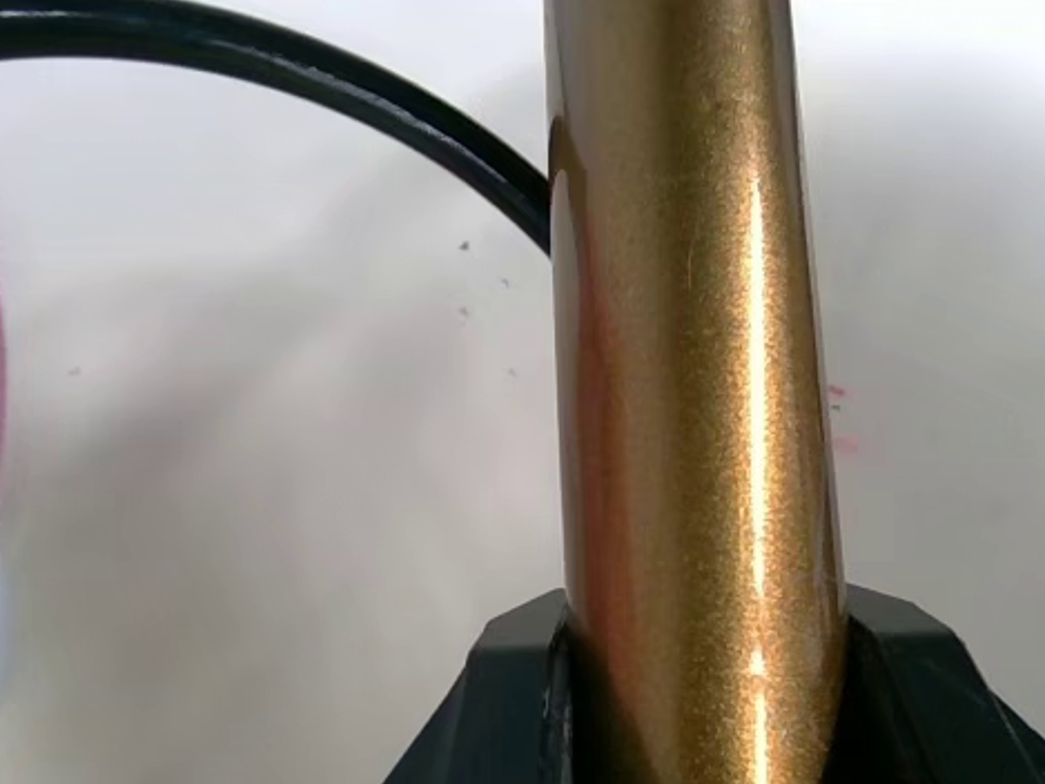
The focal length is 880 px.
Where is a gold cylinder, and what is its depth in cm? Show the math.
Location: (700, 508)
Edge pixels: (565, 495), (832, 484)
Apparent size = sqrt((832 - 565)^2 + (495 - 484)^2) = 267 px
Physical size ≈ 2.4 cm
Depth = focal length * physical size / apparent size = 880 * 2.4 / 267 = 7.9 cm
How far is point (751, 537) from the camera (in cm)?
7.2
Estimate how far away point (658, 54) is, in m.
0.079
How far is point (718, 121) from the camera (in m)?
0.078
